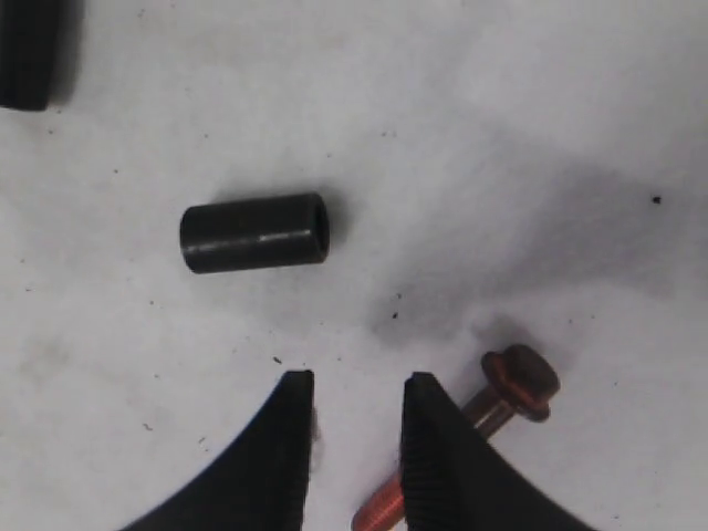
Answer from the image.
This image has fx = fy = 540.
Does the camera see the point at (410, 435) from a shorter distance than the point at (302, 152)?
Yes
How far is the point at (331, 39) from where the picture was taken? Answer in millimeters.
137 millimetres
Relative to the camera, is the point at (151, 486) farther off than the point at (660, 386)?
Yes
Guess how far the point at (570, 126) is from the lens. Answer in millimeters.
134 millimetres
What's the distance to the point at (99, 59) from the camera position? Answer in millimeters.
146 millimetres
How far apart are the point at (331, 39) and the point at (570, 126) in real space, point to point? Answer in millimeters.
63 millimetres
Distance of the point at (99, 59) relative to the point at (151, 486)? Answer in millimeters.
130 millimetres
